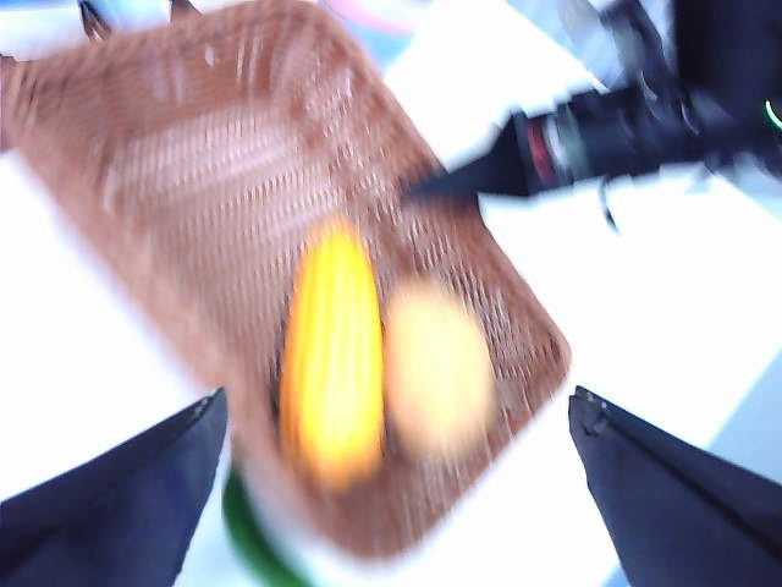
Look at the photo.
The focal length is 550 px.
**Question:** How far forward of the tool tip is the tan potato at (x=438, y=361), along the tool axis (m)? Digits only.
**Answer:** 0.164

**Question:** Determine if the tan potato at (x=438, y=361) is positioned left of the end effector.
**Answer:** nope

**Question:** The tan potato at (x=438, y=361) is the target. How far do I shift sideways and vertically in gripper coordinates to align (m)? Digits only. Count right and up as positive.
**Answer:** 0.021, -0.073

